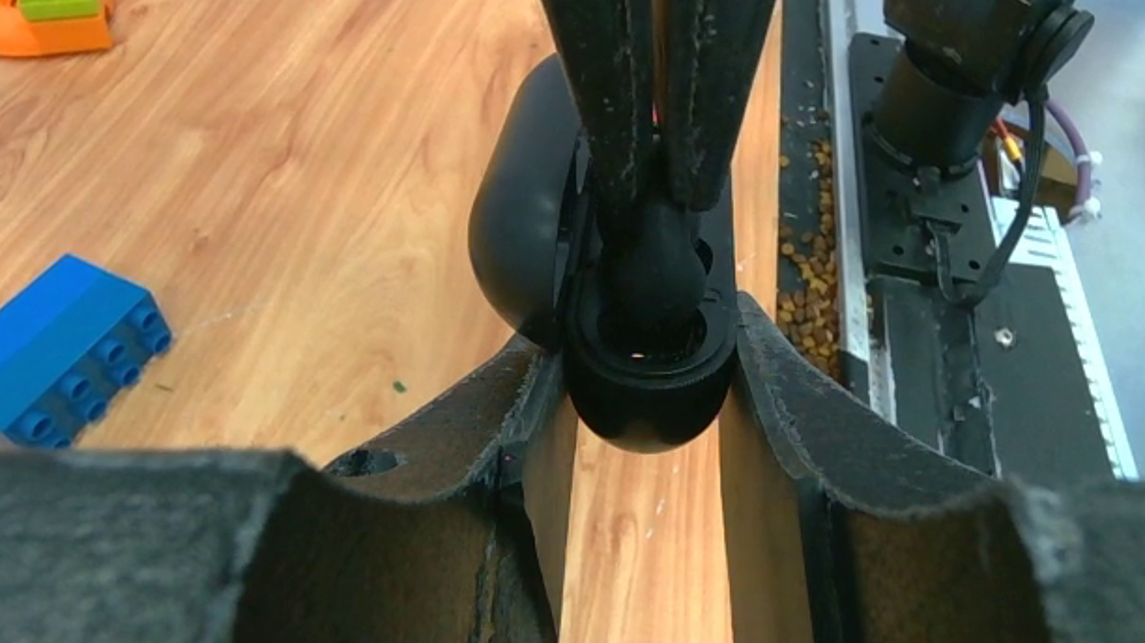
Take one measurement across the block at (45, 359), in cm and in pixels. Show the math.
Real size ≈ 5.1 cm
Endpoints: (2, 308), (95, 419)
Size in pixels = √((95 - 2)² + (419 - 308)²) = 145 px
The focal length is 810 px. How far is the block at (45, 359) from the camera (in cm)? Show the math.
Distance from the camera = focal length × real size / size in pixels = 810 × 5.1 / 145 = 28.5 cm
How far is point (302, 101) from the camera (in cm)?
42.4
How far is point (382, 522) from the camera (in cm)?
3.3
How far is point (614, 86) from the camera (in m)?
0.082
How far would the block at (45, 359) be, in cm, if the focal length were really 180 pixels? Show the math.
Distance from the camera = focal length × real size / size in pixels = 180 × 5.1 / 145 = 6.3 cm
